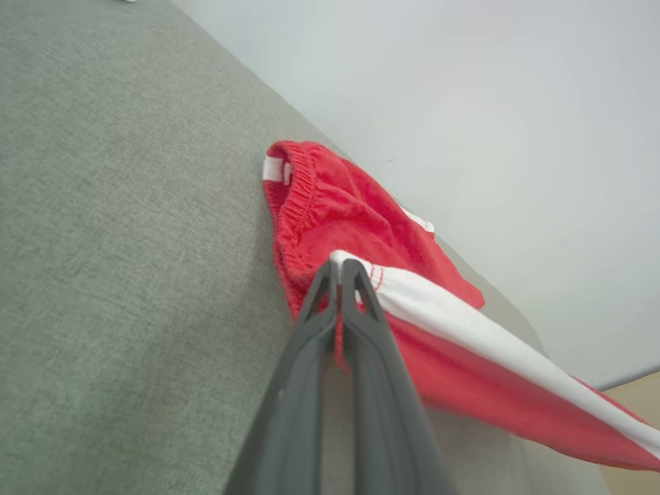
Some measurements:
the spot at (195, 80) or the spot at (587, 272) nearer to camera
the spot at (195, 80)
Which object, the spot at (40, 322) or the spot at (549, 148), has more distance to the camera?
the spot at (549, 148)
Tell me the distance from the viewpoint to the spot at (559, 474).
roughly 35.7 cm
